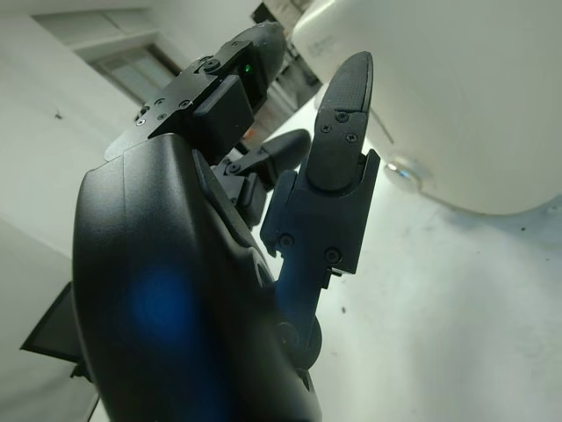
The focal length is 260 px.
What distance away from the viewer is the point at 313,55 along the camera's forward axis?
14.4 cm

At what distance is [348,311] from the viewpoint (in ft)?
0.635

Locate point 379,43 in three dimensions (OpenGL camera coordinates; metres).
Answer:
(0.046, 0.070, -0.113)

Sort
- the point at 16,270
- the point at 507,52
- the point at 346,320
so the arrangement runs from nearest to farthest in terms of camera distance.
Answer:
the point at 507,52
the point at 346,320
the point at 16,270

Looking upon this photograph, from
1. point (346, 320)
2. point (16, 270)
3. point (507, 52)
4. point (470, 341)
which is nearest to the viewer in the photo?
point (507, 52)

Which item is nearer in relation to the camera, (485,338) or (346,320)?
(485,338)

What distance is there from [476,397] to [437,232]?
0.315 feet

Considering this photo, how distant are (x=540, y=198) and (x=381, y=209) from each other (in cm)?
11.2

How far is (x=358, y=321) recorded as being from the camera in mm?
182

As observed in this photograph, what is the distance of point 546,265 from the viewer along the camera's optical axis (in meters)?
0.122

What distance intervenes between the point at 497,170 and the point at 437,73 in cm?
6.0

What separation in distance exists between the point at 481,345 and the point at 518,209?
0.074m

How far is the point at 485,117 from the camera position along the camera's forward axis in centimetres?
11.3

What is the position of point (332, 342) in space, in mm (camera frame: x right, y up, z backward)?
(42, -100, -188)

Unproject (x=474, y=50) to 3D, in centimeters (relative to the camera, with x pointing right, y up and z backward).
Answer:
(7.6, 5.8, -9.7)

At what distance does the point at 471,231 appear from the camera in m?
0.161

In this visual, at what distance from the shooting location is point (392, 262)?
0.191 metres

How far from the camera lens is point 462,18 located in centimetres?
9.2

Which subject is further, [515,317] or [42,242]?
[42,242]

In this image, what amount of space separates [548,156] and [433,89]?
0.059 m

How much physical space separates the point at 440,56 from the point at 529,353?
0.430ft

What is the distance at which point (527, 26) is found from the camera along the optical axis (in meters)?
0.085

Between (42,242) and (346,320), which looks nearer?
(346,320)
